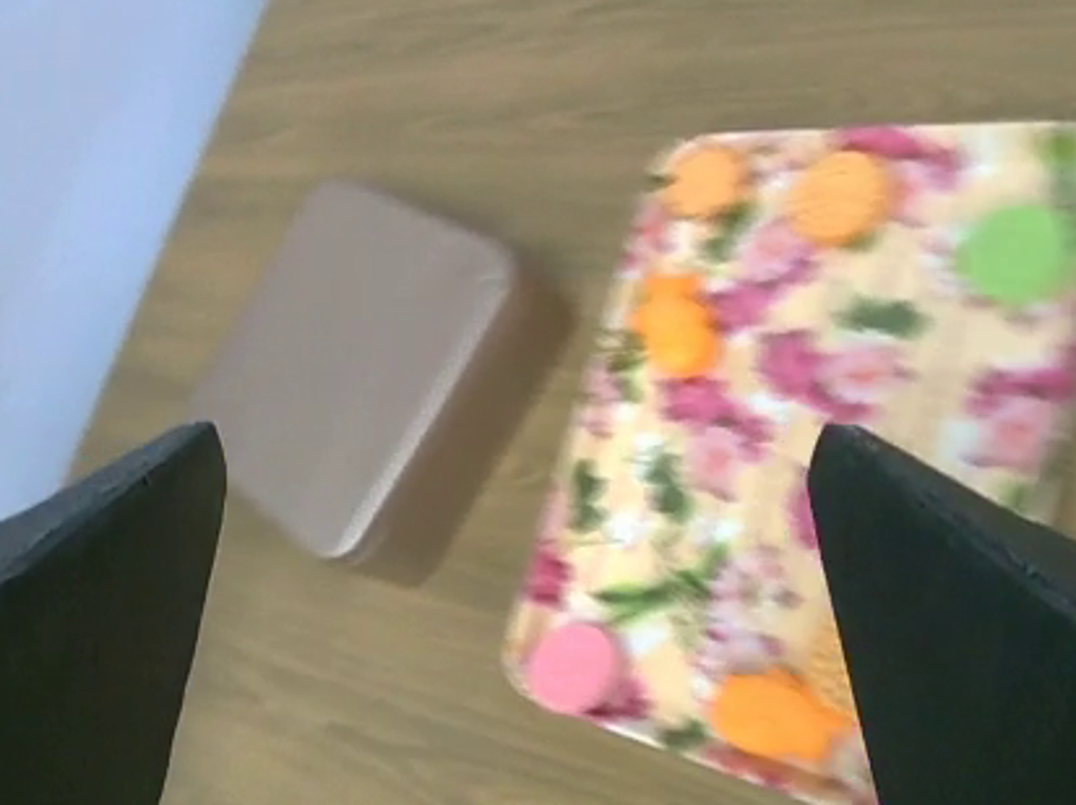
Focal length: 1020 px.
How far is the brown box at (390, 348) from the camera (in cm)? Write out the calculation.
True span: about 19.9 cm
Opposite edges: (287, 529), (459, 228)
Apparent span = sqrt((459 - 287)^2 + (529 - 228)^2) = 347 px
Depth = focal length * true span / apparent span = 1020 * 19.9 / 347 = 58.5 cm
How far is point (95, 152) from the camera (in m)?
0.82
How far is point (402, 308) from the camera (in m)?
0.59
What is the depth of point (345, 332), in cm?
61.3
